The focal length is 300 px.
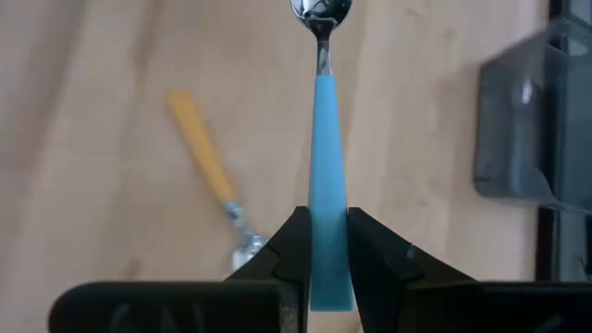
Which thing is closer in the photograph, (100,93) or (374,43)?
(100,93)

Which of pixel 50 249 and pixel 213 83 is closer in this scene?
pixel 50 249

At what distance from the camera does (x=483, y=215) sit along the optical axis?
0.354m

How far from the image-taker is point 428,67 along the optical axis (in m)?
0.342

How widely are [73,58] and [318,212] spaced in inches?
8.81

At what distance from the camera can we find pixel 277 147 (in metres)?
0.266

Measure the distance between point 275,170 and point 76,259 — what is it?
6.21 inches

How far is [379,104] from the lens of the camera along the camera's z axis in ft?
1.024

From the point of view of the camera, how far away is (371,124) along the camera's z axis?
306 mm

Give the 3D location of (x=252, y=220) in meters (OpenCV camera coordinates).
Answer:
(-0.038, 0.044, 0.253)

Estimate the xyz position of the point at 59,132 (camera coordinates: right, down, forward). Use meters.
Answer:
(-0.167, -0.025, 0.208)

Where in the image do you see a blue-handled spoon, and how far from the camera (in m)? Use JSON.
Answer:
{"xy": [323, 103], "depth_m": 0.123}

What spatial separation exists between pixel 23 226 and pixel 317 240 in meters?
0.212

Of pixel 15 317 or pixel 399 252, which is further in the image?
pixel 15 317

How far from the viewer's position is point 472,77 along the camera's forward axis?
14.51 inches

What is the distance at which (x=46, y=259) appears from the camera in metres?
0.199

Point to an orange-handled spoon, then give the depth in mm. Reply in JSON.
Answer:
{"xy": [205, 171], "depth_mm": 237}

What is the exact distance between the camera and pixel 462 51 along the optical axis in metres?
0.365

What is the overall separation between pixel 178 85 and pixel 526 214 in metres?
0.436

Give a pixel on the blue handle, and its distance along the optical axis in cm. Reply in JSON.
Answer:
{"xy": [323, 232], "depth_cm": 9.9}
